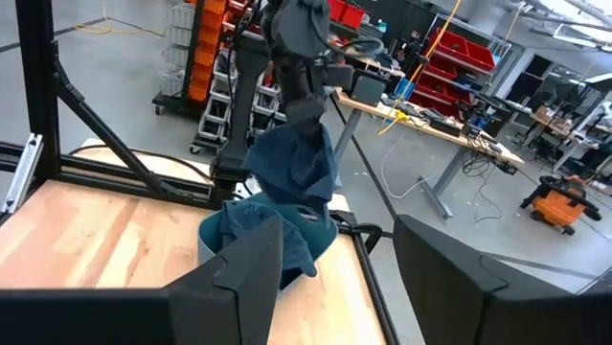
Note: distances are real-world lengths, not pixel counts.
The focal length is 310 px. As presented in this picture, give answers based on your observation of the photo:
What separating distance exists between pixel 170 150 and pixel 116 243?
1.788m

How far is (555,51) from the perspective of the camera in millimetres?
4935

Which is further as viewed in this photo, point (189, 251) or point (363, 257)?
point (363, 257)

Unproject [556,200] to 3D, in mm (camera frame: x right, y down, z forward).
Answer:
(2931, 330, 3566)

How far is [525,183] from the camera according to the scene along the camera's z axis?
15.298 ft

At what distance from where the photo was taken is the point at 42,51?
52.2 centimetres

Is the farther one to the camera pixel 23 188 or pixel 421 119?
pixel 421 119

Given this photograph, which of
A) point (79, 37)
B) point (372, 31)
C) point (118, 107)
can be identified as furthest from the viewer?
point (372, 31)

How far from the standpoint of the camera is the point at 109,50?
3.303 meters

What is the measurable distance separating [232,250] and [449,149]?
5178mm

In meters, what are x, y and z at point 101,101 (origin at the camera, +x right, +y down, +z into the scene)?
(-1.636, -0.569, 2.457)

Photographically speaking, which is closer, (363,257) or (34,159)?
(34,159)

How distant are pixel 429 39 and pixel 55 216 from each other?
16.525 ft

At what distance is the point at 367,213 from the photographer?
8.316 feet

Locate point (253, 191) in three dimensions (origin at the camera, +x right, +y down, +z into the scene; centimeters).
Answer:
(-14.2, 5.0, 83.6)

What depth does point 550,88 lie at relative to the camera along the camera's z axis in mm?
5146

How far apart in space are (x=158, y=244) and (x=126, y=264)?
0.070 metres

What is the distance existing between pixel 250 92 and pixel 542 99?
20.542ft

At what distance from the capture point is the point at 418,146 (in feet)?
14.296

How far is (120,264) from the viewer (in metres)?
0.557

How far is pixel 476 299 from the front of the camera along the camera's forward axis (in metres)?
0.061

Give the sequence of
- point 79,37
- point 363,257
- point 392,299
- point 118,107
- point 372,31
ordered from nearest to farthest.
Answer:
point 363,257, point 392,299, point 118,107, point 79,37, point 372,31

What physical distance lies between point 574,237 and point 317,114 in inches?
180.09
